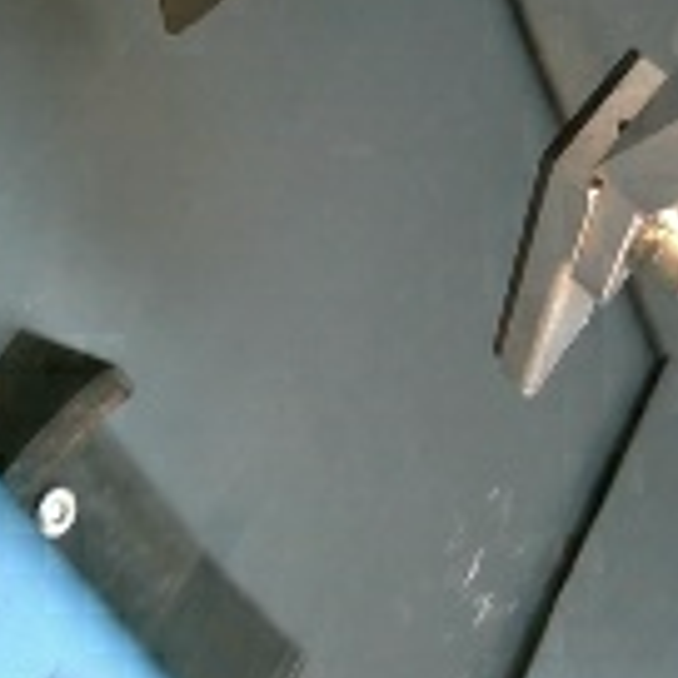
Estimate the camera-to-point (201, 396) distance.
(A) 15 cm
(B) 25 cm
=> (B) 25 cm
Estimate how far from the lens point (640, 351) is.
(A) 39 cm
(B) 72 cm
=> (A) 39 cm
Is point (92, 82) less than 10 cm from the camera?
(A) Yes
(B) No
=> (B) No
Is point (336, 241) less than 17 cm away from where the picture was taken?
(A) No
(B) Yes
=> (A) No
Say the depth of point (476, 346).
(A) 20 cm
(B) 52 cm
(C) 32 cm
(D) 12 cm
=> (C) 32 cm
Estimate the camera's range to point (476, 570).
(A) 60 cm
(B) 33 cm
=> (B) 33 cm
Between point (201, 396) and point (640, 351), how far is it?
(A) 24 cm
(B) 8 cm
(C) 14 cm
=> (A) 24 cm
